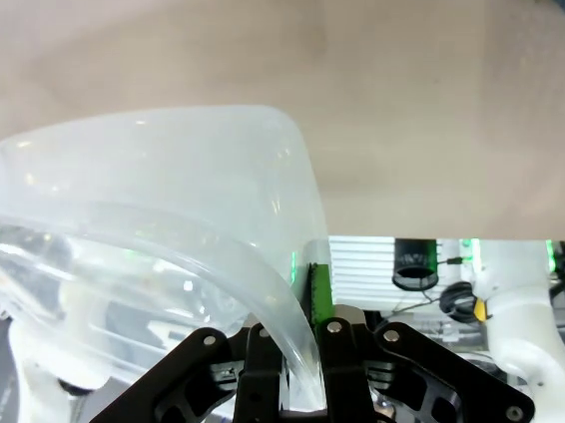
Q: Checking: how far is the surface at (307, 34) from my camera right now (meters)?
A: 0.263 m
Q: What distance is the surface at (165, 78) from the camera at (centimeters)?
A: 32.2 cm
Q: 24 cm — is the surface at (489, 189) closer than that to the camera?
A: No
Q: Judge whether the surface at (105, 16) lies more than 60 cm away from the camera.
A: No
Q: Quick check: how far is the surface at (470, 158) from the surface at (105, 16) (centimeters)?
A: 37.2 cm
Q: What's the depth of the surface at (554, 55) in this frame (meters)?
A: 0.214 m
